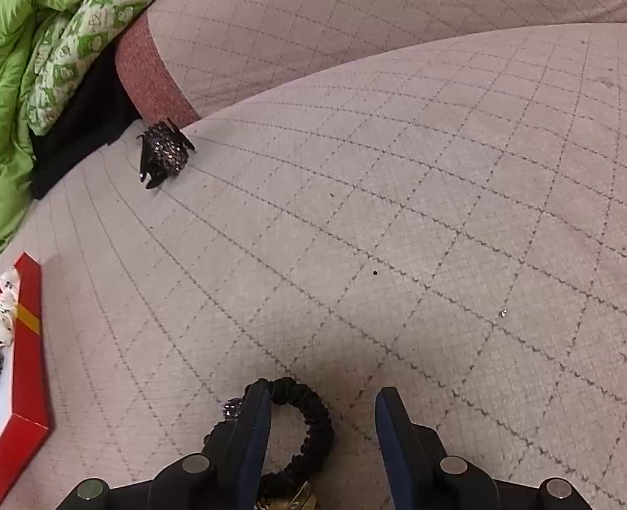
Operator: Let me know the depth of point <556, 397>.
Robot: 104 mm
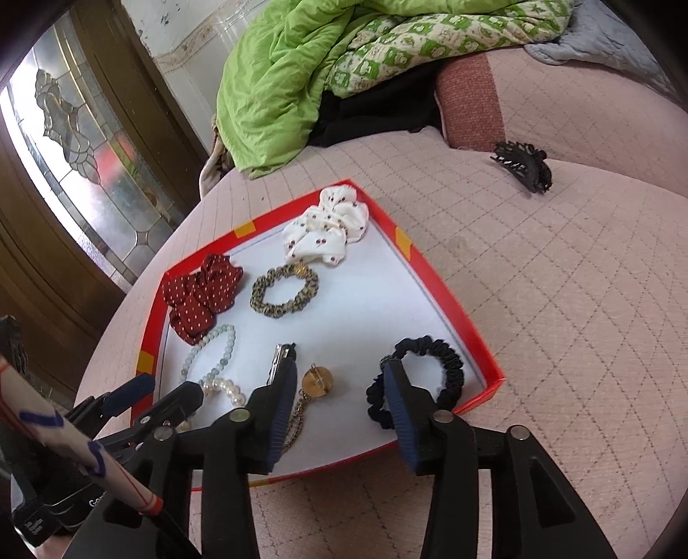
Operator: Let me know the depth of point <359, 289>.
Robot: 203 mm
